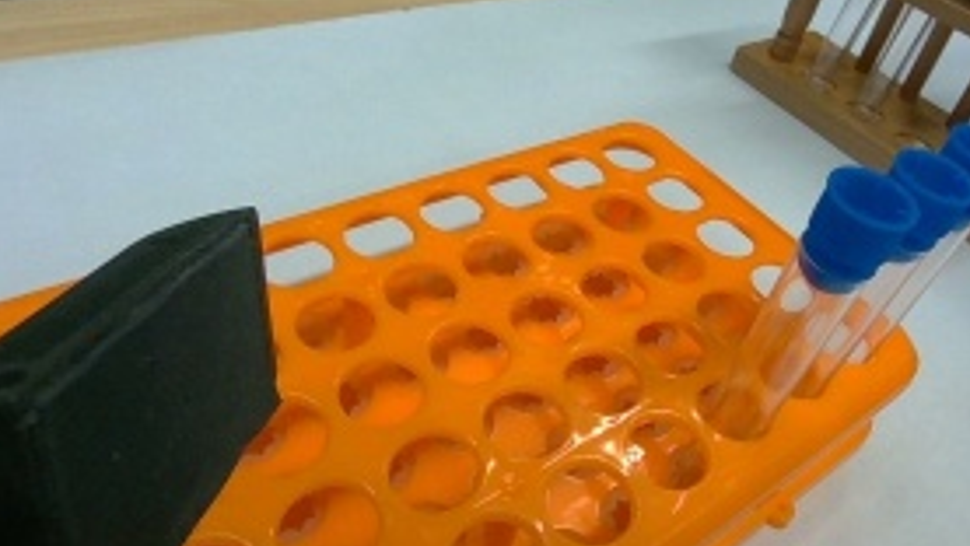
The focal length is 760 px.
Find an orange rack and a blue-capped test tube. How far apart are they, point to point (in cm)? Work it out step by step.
Orange rack: at (485, 481), depth ≈ 15.3 cm
Blue-capped test tube: at (863, 218), depth ≈ 12.6 cm
Gap across the image ≈ 8.4 cm
Depth gap = 15.3 - 12.6 = 2.7 cm
Straight-line distance = √(gap across the image² + depth gap²) = √(8.4² + 2.7²) = 8.8 cm
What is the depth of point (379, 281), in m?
0.189
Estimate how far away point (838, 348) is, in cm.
17.7
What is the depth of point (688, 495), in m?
0.159
